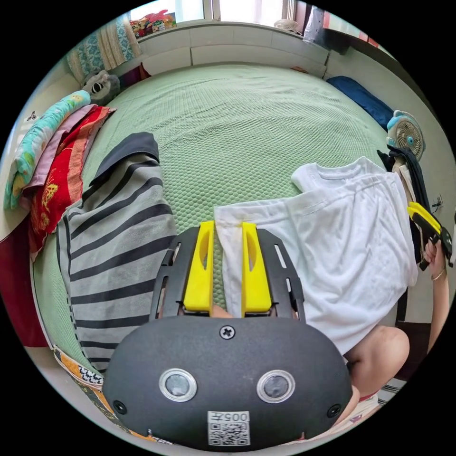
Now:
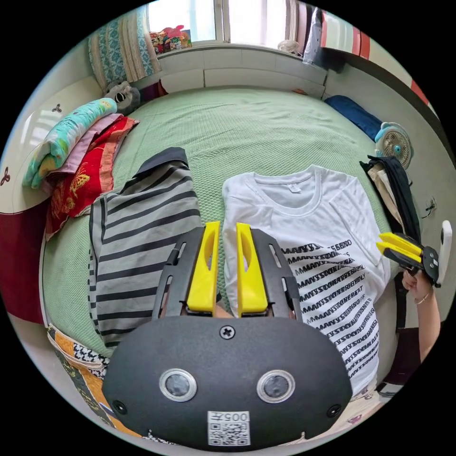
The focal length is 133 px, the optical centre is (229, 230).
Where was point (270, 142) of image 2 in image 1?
[275, 119]
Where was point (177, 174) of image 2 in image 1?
[139, 174]
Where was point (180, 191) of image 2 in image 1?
[143, 204]
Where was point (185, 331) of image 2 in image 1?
on the gripper
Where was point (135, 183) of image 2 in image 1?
[92, 194]
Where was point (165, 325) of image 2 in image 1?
on the gripper
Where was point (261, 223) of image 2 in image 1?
hidden
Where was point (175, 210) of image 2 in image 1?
[137, 239]
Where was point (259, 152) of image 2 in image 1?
[263, 131]
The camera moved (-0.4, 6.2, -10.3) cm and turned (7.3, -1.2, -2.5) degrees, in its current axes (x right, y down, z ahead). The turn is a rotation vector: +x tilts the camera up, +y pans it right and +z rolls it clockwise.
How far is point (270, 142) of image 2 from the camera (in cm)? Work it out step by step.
Same point in image 1: (275, 119)
Lens distortion: too large to triangulate
Depth ≈ 40.7 cm
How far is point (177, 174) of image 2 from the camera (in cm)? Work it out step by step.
Same point in image 1: (139, 174)
Lens distortion: too large to triangulate
Depth ≈ 26.3 cm
